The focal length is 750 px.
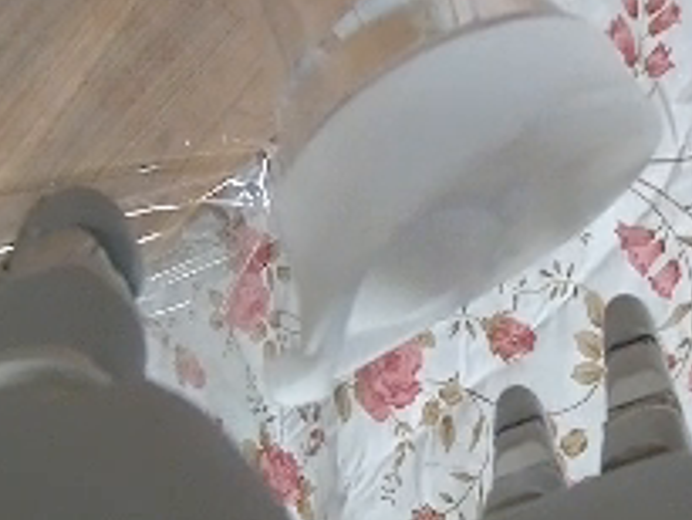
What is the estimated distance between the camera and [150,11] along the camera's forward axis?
19.72 inches

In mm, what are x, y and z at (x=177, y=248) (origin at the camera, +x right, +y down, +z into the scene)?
(-148, -10, 766)

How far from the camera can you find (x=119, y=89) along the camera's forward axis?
550 mm

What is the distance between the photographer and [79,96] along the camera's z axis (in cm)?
54.2

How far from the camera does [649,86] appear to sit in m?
0.443

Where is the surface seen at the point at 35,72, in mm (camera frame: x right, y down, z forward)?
(-179, -104, 514)

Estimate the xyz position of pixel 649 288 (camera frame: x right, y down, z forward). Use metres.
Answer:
(0.200, 0.017, 0.461)

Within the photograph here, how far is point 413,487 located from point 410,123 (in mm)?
546

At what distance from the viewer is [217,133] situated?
634 mm

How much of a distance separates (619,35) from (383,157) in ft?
1.330

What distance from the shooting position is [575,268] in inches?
19.72

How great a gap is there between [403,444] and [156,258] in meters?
0.300

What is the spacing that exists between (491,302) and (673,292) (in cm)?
14.4

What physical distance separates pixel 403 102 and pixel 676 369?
0.412 metres

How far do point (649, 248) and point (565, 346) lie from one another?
9.2cm

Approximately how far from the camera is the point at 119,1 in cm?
48.5

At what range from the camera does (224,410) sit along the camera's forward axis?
2.646 ft

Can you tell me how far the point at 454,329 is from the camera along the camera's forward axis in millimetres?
577
